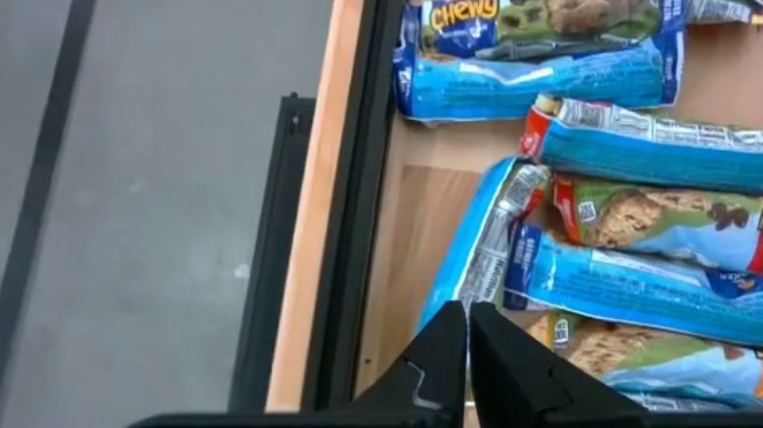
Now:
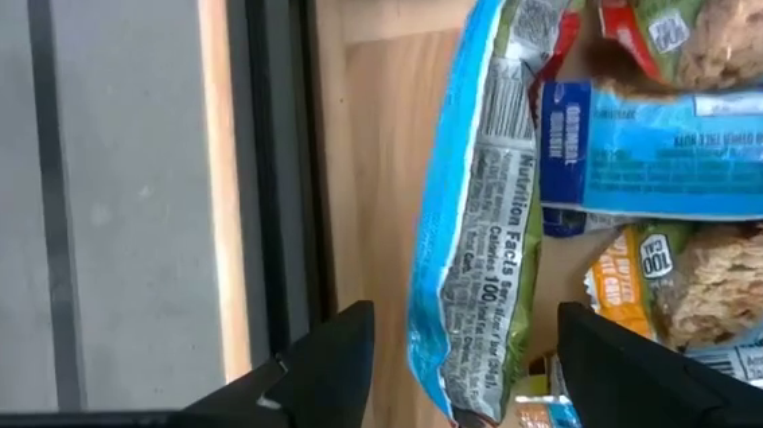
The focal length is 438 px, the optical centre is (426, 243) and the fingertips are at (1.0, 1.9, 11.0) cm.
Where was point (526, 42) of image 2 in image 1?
[512, 201]
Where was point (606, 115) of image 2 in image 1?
[547, 248]
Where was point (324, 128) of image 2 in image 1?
[380, 211]
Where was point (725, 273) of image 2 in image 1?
[593, 347]
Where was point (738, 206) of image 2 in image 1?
[605, 312]
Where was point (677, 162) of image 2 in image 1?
[578, 282]
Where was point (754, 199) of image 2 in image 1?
[612, 310]
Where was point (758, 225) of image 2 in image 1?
[615, 324]
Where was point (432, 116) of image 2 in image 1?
[451, 220]
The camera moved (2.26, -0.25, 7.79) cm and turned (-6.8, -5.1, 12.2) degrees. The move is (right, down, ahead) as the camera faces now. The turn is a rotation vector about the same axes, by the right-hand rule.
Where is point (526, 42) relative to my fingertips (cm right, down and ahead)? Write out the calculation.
Match in image 1: (512, 201)
Lens distortion: small
Without the rotation = (512, 201) rotated by (6.8, 5.1, -12.2) degrees = (538, 124)
Shift in y = 124 - 42 = 82 px
Pixels from centre = 124 - 243 = -119 px
Depth = (focal length * move down - pixels from centre * move ahead) / shift = (438 * (-0.25) - (-119) * 7.79) / 82 = (-109.5 - (-927.01)) / 82 = 817.51 / 82 = 10.0 cm
Right of the camera = (x - centre x) * depth / focal length = (526 - 426) * 10.0 / 438 = 2.3 cm
Down from the camera = (y - centre y) * depth / focal length = (42 - 243) * 10.0 / 438 = -4.6 cm
From the fingertips = (right, down, depth) - fingertips = (2.3, -4.6, 10.0) - (1.0, 1.9, 11.0) = (1.3, -6.5, -1.0) cm
Would closing now pinch that exact spot? no
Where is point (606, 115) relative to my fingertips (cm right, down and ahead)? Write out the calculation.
Match in image 1: (547, 248)
Lens distortion: small
Without the rotation = (547, 248) rotated by (6.8, 5.1, -12.2) degrees = (584, 165)
Shift in y = 165 - 115 = 50 px
Pixels from centre = 165 - 243 = -78 px
Depth = (focal length * move down - pixels from centre * move ahead) / shift = (438 * (-0.25) - (-78) * 7.79) / 50 = (-109.5 - (-607.62)) / 50 = 498.12 / 50 = 10.0 cm
Right of the camera = (x - centre x) * depth / focal length = (606 - 426) * 10.0 / 438 = 4.1 cm
Down from the camera = (y - centre y) * depth / focal length = (115 - 243) * 10.0 / 438 = -2.9 cm
From the fingertips = (right, down, depth) - fingertips = (4.1, -2.9, 10.0) - (1.0, 1.9, 11.0) = (3.1, -4.8, -1.0) cm
Would closing now pinch that exact spot? no
